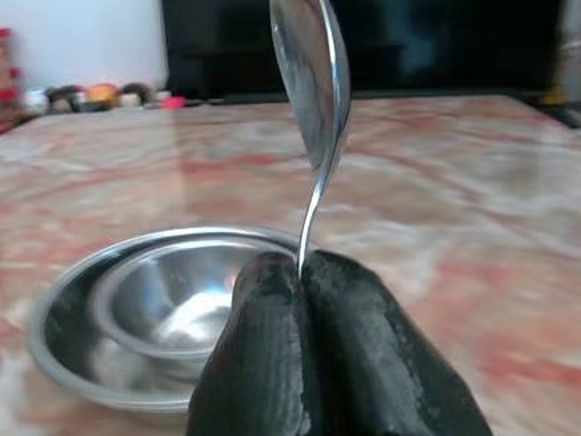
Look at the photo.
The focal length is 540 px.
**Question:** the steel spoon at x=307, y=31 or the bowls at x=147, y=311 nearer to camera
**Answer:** the steel spoon

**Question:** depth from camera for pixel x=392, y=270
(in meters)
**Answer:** 0.395 m

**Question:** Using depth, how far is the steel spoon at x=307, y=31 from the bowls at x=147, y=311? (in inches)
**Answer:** 9.0 in

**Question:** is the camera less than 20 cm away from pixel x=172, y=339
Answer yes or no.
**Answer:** no

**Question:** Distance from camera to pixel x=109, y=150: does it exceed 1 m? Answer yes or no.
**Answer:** no

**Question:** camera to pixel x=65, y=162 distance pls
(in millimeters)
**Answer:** 699 mm

